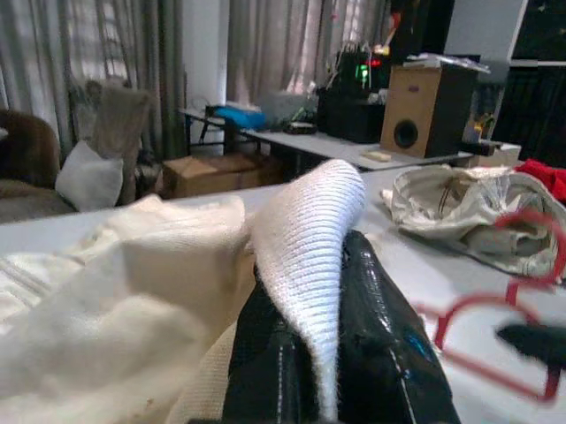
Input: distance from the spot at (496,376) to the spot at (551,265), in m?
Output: ~0.262 metres
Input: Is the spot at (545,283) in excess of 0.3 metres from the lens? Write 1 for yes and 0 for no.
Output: 1
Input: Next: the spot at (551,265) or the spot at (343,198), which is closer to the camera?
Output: the spot at (343,198)
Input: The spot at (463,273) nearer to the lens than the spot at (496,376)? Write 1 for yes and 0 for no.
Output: 0
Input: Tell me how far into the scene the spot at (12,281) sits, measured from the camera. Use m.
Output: ~0.326 metres
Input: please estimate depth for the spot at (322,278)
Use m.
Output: ~0.063 metres
